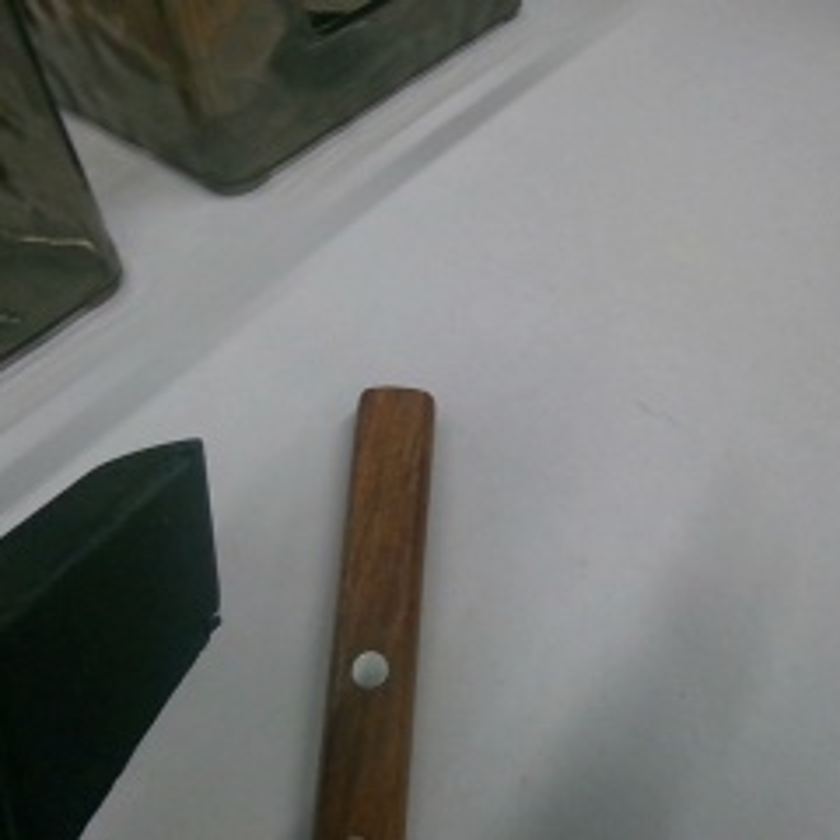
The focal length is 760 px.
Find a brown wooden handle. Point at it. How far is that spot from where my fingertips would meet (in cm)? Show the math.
Where the fingertips would meet: at (559, 464), depth ≈ 11.2 cm
Brown wooden handle: at (369, 712), depth ≈ 12.0 cm
Ahead = object depth - fingertip depth = 12.0 - 11.2 = 0.8 cm
Right of the fingertips ≈ -2.9 cm
Down from the fingertips ≈ 4.0 cm
Distance = √(ahead² + right² + down²) = √(0.8² + (-2.9)² + 4.0²) = 5.0 cm
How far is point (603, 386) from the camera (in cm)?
17.4
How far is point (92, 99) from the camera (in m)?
0.215
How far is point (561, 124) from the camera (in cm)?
24.0
